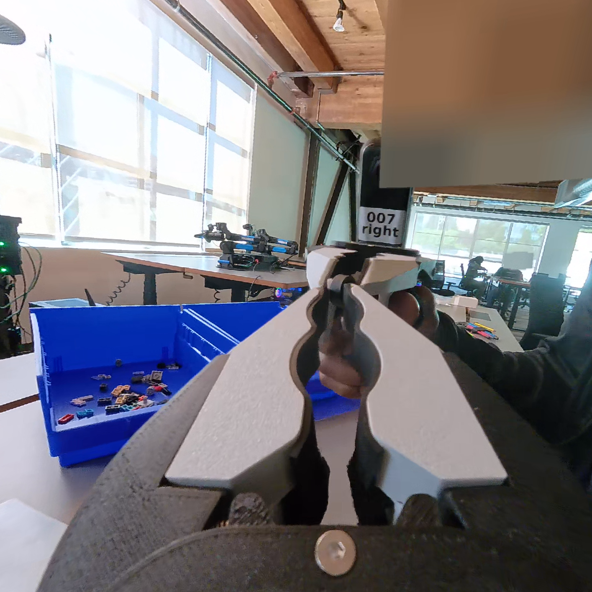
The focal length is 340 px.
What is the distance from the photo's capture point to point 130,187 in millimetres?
3317

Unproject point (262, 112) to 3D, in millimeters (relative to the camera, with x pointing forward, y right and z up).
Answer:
(4781, -373, 2360)

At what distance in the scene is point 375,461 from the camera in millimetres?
66

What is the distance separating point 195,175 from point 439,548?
427.2 cm

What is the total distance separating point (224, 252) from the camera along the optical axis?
2587mm

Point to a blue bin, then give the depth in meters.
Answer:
[76,328], 0.577 meters

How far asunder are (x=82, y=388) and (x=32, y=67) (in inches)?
115.84

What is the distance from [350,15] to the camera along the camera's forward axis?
3.940 metres

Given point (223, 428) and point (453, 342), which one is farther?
point (453, 342)

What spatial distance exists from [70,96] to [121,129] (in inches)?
16.34

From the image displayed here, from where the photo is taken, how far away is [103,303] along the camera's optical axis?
10.205 ft

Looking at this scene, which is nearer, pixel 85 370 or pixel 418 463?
pixel 418 463

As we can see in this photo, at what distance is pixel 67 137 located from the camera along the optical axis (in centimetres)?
282.4

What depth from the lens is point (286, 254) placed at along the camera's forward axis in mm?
3231

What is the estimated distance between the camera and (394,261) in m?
0.183

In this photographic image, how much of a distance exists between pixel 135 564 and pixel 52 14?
11.630ft

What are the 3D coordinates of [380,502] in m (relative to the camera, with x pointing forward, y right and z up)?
(0.294, 0.083, -0.198)
